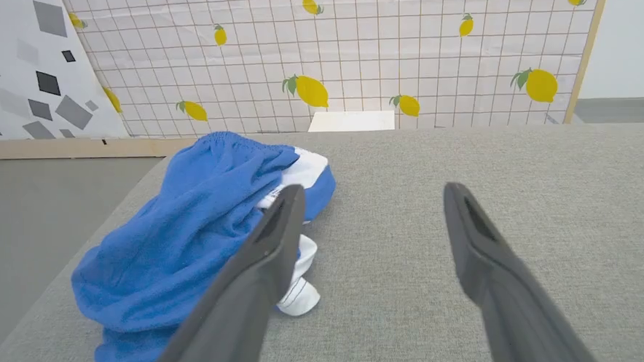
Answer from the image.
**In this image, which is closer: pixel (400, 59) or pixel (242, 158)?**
Pixel (242, 158).

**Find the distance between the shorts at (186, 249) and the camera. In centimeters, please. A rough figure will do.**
24 centimetres.

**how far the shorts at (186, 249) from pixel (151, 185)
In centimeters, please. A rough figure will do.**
24 centimetres.

